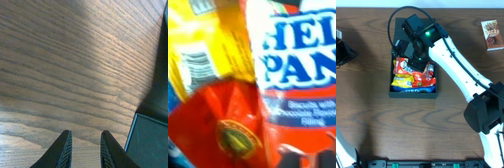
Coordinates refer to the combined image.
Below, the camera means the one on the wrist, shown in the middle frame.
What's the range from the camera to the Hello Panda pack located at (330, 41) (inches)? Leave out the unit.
5.1

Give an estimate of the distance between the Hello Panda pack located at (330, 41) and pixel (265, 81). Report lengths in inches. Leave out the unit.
1.2

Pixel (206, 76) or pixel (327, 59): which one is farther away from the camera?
pixel (206, 76)

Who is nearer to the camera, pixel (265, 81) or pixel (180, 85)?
pixel (265, 81)

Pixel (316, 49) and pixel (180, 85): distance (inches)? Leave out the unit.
3.2

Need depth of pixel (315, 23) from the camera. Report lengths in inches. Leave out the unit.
5.1

